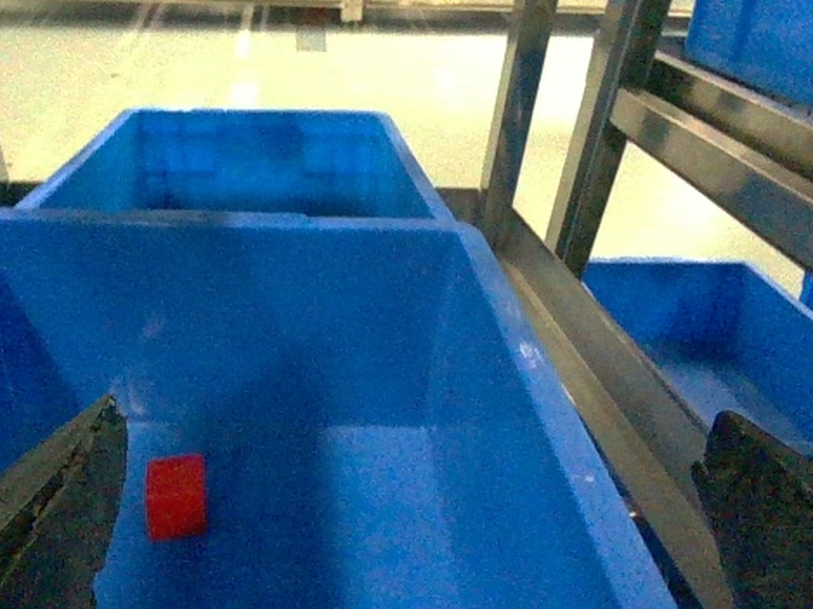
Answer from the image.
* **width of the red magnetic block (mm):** 35
